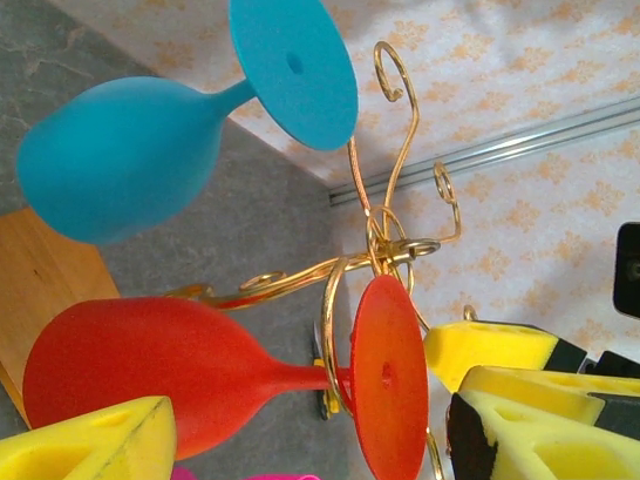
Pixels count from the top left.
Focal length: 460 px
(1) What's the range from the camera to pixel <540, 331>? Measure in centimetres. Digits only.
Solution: 21.9
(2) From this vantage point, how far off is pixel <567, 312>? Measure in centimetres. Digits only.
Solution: 74.0
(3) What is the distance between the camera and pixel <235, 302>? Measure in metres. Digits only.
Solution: 0.274
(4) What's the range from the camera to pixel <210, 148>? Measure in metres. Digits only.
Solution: 0.220
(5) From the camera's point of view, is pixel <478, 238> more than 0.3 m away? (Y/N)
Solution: Y
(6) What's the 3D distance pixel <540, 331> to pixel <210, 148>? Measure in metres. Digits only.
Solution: 0.180
